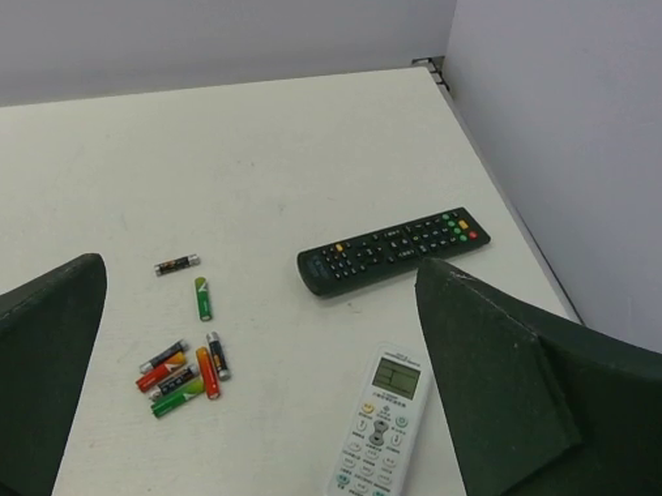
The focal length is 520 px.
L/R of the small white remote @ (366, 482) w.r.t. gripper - right
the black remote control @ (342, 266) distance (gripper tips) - 317 millimeters
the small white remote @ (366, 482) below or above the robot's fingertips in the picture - below
